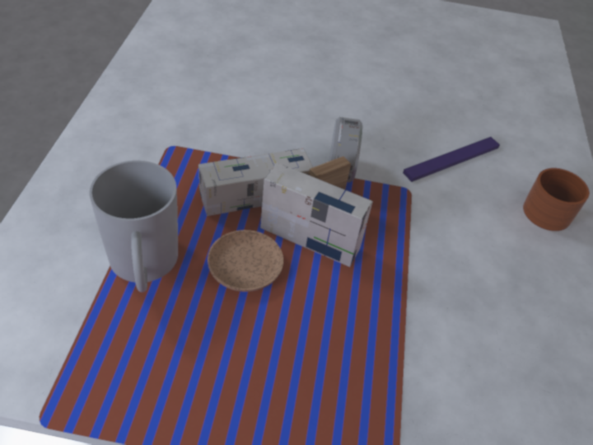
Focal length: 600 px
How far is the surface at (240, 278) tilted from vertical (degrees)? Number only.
90
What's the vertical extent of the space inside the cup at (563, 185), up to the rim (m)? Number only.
0.050
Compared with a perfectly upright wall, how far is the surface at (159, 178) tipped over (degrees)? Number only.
1
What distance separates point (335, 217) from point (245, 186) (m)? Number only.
0.131
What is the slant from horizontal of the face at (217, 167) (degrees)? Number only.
0
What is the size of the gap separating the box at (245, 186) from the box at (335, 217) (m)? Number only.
0.012
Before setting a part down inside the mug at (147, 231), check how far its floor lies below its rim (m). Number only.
0.103
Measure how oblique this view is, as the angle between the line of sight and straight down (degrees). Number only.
42
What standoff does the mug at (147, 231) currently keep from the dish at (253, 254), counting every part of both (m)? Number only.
0.036
